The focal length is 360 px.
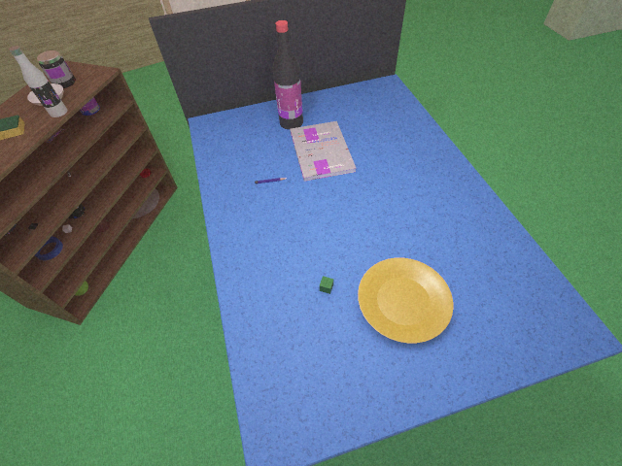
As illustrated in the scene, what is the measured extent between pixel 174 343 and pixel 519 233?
1322 mm

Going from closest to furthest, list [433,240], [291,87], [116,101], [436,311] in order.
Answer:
[436,311] → [433,240] → [291,87] → [116,101]

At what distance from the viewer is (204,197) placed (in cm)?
98.5

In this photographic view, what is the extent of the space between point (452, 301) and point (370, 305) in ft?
0.553

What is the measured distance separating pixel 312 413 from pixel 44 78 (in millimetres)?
1339

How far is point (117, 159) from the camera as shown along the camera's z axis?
1567mm

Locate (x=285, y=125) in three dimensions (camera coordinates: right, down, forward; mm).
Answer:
(-80, -335, 1134)

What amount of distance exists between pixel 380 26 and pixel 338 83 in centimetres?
22.2

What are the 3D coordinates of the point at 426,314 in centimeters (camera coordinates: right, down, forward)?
(24.0, 16.9, 75.9)

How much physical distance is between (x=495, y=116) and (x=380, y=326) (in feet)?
6.829

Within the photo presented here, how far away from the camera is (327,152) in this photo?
41.36 inches

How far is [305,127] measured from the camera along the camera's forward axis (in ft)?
3.683

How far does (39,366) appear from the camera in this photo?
1.473m

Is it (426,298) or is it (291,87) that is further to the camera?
(291,87)

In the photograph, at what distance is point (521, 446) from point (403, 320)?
0.905 m

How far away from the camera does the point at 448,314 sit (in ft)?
2.435

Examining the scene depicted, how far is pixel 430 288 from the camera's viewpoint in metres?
0.789

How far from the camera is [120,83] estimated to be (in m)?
1.516

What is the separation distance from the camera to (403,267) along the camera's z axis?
817mm

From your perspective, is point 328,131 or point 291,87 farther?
point 328,131

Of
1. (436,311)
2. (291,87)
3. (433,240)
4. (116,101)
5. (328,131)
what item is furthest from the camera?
(116,101)

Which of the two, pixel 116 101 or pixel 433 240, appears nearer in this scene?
pixel 433 240

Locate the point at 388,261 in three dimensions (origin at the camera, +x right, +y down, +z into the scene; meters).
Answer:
(0.174, 0.065, 0.821)
